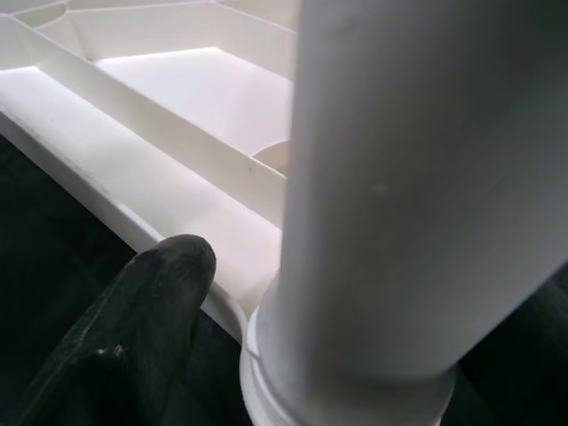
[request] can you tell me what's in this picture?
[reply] a close-up of a thick white tube standing at the corner of a white panel with raised ribs, with a black gripper finger at the lower left.
[request] what is distance between the surface at 211,201 and the leg @ 408,196
[reply] Just about 12.1 cm.
[request] Is the surface at 215,201 nearer to the camera than the surface at 402,379, or the other way round?
[reply] The nearer one is the surface at 402,379.
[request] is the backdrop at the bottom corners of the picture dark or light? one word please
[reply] dark
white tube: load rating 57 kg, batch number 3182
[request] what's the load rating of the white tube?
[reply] the white tube's load rating is 57 kg.
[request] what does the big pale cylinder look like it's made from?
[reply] it looks like it's made of smooth plastic.
[request] How far off is the surface at 402,379 from the surface at 93,243?
[reply] Roughly 13.1 cm.
[request] Which one's nearer, the surface at 211,201 or the leg @ 408,196?
[reply] the leg @ 408,196
